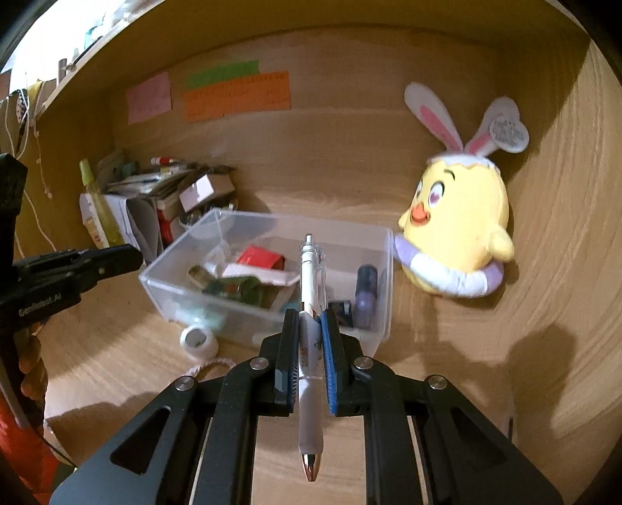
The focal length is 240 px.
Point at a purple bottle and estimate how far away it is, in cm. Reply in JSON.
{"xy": [366, 295], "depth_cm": 26.3}
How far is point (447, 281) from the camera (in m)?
0.207
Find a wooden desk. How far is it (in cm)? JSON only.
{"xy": [447, 349], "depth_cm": 22.0}
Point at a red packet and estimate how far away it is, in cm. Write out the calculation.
Pixel: (259, 256)
Edges: (241, 253), (284, 262)
Size in pixels = sqrt((284 - 241)^2 + (262 - 253)^2) = 44 px
Physical size ≈ 6.2 cm
Distance from the camera = focal length * physical size / size in pixels = 240 * 6.2 / 44 = 33.8 cm
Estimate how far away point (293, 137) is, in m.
0.344
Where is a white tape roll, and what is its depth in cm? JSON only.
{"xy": [199, 341], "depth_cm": 23.1}
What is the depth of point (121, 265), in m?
0.141
